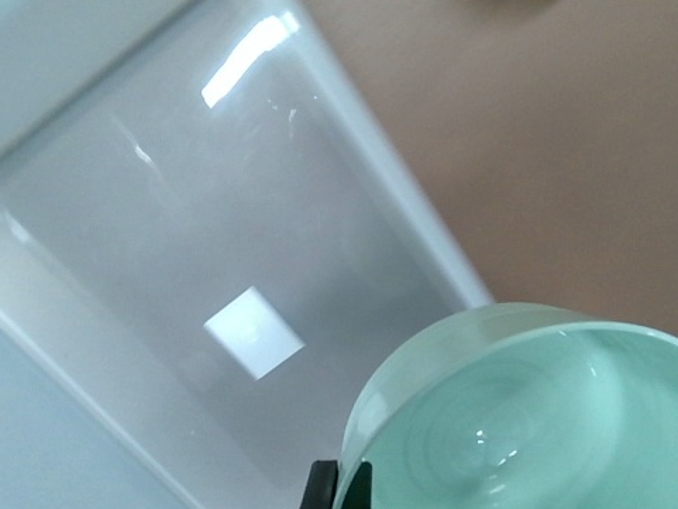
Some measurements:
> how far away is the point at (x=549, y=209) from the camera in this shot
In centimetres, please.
~29.7cm.
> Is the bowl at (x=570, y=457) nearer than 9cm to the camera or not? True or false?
False.
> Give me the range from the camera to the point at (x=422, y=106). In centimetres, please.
~28.2cm.
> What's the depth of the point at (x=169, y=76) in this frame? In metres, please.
~0.279m.
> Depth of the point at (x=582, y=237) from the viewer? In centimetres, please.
~30.2cm.
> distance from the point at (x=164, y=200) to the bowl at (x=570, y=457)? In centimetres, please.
~23.2cm.
